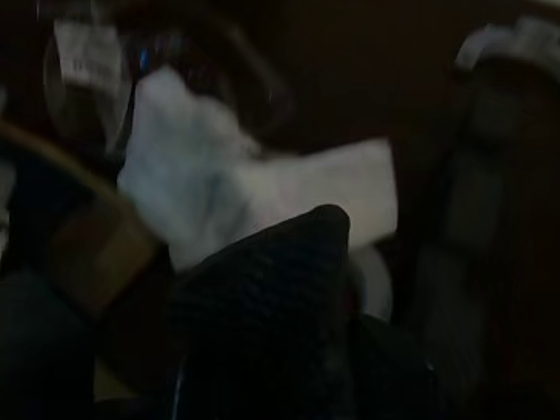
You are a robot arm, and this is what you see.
* **larger camera distance the surface at (237, 254) or the surface at (66, 60):** the surface at (66, 60)
* **3D dist the surface at (50, 90) to the surface at (323, 233):** 177 millimetres
* **the surface at (323, 233) depth from viewpoint:** 83 millimetres
* **measured depth of the surface at (50, 90):** 227 millimetres
* **the surface at (282, 286) depth estimate:** 79 millimetres
* **the surface at (102, 39) depth estimate:** 245 millimetres
* **depth to the surface at (334, 376):** 77 millimetres
